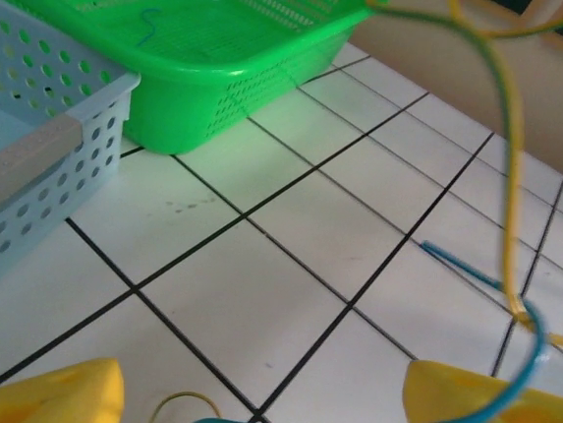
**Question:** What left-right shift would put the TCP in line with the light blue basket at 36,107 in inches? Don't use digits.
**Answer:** Left by six inches

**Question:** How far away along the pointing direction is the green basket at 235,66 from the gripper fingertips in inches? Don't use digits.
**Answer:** Seven inches

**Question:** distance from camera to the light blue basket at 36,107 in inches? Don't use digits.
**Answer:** Eleven inches

